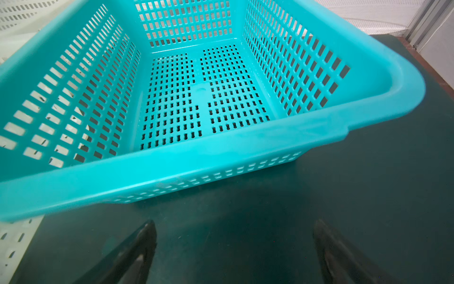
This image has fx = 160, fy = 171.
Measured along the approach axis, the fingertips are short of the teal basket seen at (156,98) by 19 centimeters.
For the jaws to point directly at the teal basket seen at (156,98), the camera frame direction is up.
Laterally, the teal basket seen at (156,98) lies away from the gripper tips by 12 centimeters to the left.
